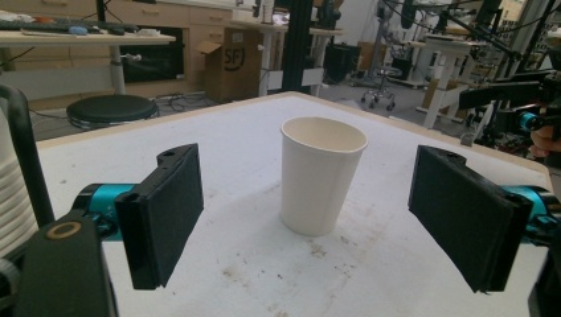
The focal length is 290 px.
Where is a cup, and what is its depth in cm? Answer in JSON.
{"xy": [322, 164], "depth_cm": 21.5}
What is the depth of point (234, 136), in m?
0.438
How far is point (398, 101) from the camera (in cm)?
356.3
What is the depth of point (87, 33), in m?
1.311
